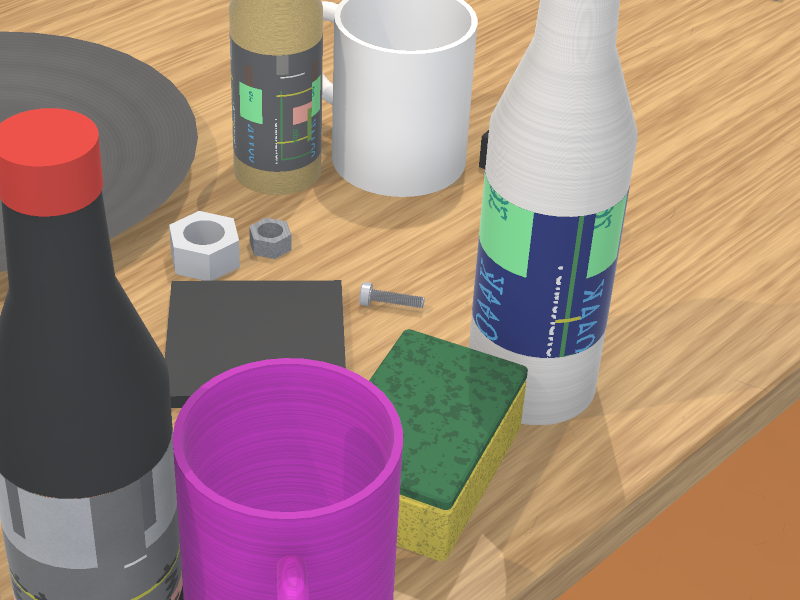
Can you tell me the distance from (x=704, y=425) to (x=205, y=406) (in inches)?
10.27

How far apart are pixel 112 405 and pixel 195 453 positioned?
69 millimetres

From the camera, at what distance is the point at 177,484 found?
0.51 m

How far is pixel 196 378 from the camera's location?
691 mm

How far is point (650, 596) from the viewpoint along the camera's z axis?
1.67m

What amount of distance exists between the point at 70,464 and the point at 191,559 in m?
0.07

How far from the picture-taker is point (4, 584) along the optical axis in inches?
23.78

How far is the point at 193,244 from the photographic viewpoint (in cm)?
75.1

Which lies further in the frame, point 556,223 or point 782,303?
point 782,303

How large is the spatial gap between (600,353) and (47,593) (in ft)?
0.91

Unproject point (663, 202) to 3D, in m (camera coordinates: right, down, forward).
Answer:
(0.141, -0.052, 0.826)

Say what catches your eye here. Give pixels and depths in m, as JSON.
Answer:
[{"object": "nut", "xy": [204, 246], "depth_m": 0.751}, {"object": "bottle", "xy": [77, 385], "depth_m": 0.465}]

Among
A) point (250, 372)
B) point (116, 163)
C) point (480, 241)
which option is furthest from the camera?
point (116, 163)

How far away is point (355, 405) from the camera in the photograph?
0.54 metres

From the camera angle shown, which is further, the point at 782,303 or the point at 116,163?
the point at 116,163

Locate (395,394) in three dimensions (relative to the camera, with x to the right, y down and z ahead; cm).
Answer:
(-0.2, 4.0, 64.5)

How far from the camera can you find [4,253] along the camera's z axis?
74.6cm

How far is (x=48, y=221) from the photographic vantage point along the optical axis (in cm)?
43.6
